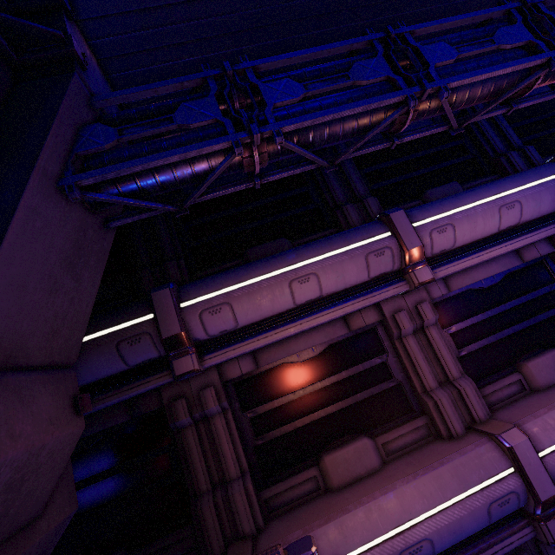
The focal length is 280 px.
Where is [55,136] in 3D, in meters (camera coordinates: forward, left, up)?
(3.04, 2.43, 1.54)

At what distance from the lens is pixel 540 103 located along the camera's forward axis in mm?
8953

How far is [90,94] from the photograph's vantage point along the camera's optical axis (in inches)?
139

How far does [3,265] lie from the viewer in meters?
2.62

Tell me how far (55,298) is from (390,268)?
5.74 m

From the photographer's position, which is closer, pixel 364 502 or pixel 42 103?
pixel 42 103

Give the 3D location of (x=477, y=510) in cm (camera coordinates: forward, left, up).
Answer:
(455, -328, -382)

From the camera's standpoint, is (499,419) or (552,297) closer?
(499,419)

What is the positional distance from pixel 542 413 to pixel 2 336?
836 cm

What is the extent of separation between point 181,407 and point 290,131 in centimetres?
520

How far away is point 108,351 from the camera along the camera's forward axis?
4.96 meters

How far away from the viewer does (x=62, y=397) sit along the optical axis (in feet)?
11.1

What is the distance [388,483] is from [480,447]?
180cm

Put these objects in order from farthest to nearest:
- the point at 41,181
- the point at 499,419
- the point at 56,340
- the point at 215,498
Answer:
the point at 499,419
the point at 215,498
the point at 56,340
the point at 41,181

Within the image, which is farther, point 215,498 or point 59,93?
point 215,498

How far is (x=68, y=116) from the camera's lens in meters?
3.17

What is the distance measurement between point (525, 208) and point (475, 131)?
3.15 metres

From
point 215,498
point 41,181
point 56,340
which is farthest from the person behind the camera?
point 215,498

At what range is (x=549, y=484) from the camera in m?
4.63

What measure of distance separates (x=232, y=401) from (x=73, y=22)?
672cm

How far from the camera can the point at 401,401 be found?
20.3 ft

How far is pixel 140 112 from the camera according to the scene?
3.73 metres

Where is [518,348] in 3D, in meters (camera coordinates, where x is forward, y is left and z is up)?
(6.67, -5.78, -1.70)
